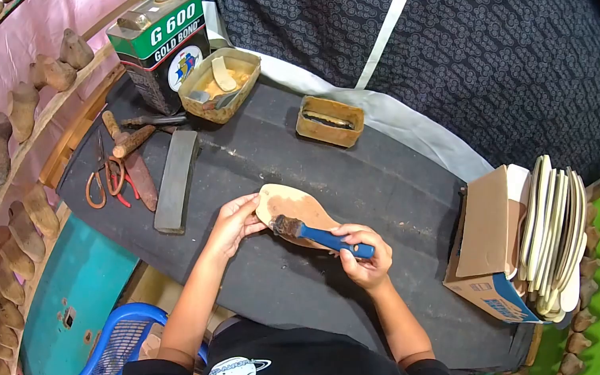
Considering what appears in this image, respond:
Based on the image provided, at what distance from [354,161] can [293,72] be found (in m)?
0.348

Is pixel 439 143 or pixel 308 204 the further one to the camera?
pixel 439 143

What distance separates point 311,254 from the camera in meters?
0.428

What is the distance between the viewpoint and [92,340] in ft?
1.442

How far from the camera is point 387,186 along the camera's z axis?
1.688 ft

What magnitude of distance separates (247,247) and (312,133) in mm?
249

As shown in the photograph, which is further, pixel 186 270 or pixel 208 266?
pixel 186 270

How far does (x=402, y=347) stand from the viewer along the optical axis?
1.051ft

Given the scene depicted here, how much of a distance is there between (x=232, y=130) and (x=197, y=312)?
375 mm

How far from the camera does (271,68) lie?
0.683 m

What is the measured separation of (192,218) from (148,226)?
3.50 inches

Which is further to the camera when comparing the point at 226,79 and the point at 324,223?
the point at 226,79

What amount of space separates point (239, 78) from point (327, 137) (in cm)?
25.9

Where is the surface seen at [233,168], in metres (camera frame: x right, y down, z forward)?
(-0.134, -0.040, 0.484)

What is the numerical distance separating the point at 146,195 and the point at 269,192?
9.24 inches

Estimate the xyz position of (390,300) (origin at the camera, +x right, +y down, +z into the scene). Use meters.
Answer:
(0.140, 0.165, 0.323)

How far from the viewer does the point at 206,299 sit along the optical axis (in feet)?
1.085

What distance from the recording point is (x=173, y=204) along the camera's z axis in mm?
376

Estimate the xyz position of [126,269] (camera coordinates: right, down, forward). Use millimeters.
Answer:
(-503, 236, 558)

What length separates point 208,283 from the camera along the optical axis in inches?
13.17

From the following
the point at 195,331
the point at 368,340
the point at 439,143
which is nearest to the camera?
the point at 195,331

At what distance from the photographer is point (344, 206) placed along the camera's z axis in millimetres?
509

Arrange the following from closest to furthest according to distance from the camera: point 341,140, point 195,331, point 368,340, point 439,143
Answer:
point 195,331 < point 368,340 < point 341,140 < point 439,143
